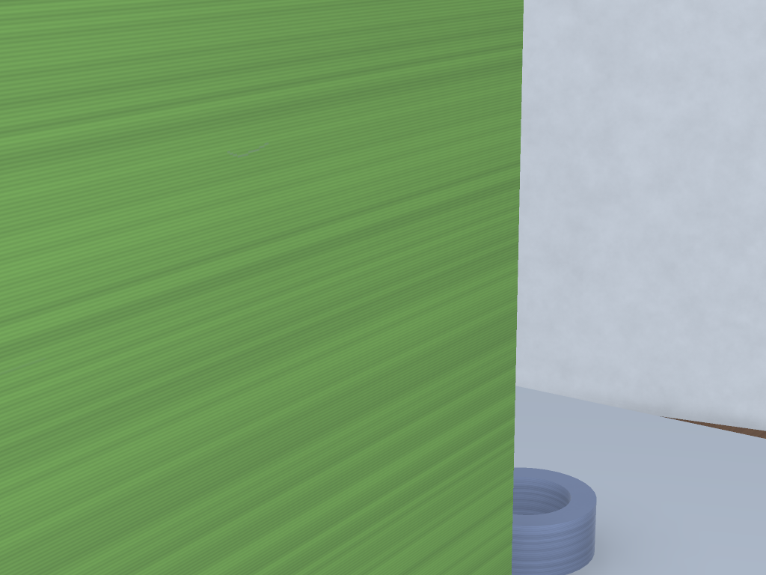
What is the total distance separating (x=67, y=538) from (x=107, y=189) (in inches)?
1.60

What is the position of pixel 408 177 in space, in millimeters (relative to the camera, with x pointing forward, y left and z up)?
(211, -4, 17)

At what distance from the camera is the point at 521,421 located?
0.600m

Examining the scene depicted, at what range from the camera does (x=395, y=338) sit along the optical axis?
215mm

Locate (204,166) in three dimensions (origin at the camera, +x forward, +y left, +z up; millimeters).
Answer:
(172, 22, 15)

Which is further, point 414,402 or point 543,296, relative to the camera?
point 543,296

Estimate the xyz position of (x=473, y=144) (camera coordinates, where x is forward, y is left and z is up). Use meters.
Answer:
(0.226, -0.014, 0.023)

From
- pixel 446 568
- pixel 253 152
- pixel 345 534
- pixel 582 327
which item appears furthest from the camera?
pixel 582 327

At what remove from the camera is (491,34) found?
22.5 centimetres

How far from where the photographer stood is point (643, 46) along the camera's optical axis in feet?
8.955

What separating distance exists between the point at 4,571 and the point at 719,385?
9.116ft

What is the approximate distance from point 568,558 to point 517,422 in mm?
141

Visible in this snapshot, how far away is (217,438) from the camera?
7.17 inches

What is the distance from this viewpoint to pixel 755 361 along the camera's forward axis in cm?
279.1

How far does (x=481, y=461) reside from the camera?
9.59 inches

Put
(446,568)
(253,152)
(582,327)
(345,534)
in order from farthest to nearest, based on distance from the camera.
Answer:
1. (582,327)
2. (446,568)
3. (345,534)
4. (253,152)

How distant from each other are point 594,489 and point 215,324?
373 mm

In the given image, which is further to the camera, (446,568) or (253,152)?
(446,568)

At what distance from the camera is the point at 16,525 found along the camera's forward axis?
0.509ft

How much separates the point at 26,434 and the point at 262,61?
5.6cm

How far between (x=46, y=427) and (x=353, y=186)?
0.062 m

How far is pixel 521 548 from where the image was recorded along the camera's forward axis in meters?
0.457

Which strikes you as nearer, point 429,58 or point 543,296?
point 429,58
